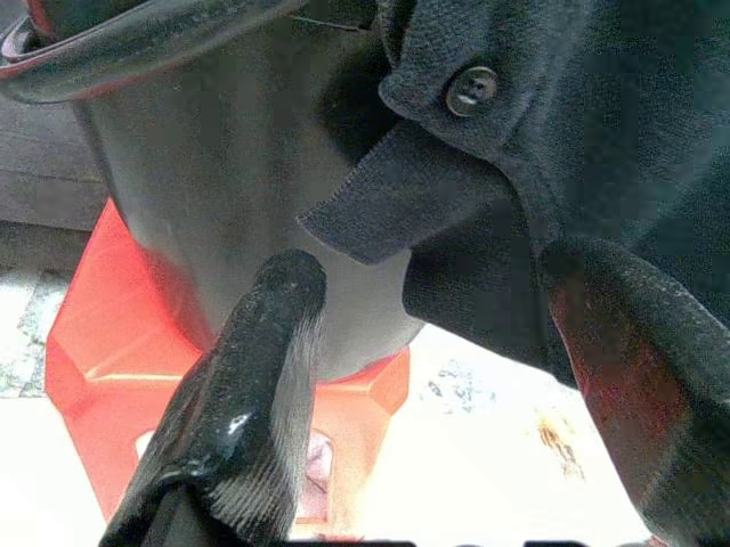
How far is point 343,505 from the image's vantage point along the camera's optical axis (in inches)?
19.87

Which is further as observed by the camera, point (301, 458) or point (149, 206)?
point (149, 206)

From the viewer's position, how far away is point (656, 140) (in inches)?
4.06

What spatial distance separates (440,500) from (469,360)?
10.12 inches

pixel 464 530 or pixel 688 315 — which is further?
pixel 464 530

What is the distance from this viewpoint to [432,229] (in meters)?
0.12

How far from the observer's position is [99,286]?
356mm

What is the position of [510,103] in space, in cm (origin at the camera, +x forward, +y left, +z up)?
(9.1, -2.8, 3.2)

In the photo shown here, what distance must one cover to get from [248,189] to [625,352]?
14.9 cm

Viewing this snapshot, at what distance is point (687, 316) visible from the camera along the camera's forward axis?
67mm

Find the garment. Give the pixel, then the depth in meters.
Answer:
(479, 136), 0.095 meters

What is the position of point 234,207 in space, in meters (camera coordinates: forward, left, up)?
(0.197, 0.057, 0.024)

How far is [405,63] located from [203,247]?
0.565 feet

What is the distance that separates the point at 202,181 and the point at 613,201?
0.15 metres

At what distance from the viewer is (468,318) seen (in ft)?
0.51

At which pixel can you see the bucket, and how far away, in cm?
(218, 171), 17.9 cm

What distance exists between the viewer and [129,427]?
13.25 inches

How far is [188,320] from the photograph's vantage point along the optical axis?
11.68 inches

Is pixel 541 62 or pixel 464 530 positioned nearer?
pixel 541 62
